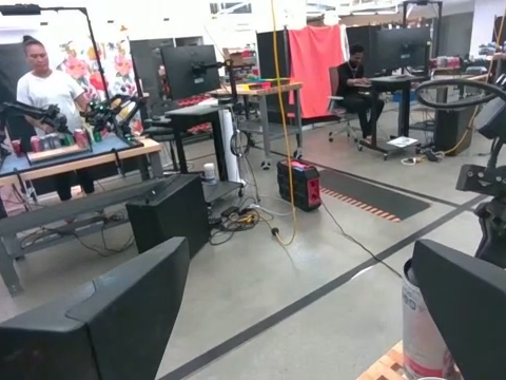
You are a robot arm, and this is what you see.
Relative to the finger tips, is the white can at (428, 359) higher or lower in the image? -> lower
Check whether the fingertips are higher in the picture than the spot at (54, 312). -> yes
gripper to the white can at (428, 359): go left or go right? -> right
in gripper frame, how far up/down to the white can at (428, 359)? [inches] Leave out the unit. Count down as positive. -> 9.1
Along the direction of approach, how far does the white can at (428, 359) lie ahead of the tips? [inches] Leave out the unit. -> 7.1
